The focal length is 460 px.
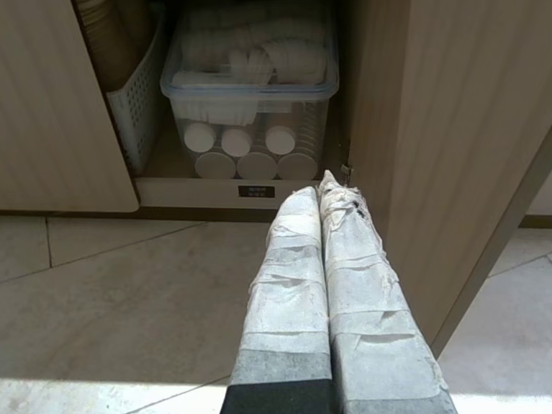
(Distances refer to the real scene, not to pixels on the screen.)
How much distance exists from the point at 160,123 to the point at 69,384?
0.542 metres

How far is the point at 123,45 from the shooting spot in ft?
2.772

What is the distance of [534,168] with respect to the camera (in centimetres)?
28.0

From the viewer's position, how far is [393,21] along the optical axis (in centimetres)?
51.7

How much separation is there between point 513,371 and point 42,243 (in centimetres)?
90.5

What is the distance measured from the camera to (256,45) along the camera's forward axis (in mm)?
879

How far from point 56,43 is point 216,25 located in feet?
1.170

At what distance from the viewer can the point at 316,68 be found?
2.901 feet

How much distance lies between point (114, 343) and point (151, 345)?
6.5cm

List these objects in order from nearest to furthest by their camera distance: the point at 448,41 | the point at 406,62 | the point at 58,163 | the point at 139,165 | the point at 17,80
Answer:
1. the point at 448,41
2. the point at 406,62
3. the point at 17,80
4. the point at 58,163
5. the point at 139,165

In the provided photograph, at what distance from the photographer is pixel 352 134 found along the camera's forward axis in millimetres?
773

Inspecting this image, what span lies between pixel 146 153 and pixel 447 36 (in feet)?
2.352

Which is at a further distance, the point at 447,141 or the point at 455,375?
the point at 455,375

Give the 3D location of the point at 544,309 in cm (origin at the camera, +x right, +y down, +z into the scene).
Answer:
(48.5, 18.5, 82.5)

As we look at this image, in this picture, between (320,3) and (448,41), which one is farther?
(320,3)

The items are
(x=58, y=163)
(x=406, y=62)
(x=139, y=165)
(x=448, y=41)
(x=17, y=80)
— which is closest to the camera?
(x=448, y=41)

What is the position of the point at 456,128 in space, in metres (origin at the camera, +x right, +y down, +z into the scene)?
(0.145, -0.063, 0.375)

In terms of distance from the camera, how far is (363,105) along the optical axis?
27.27 inches

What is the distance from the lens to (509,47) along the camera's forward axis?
0.293 metres

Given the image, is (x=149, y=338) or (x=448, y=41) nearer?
(x=448, y=41)

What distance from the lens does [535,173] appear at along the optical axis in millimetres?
282

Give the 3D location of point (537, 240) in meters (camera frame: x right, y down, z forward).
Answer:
(0.527, 0.067, 0.928)

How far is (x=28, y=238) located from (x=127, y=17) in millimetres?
482
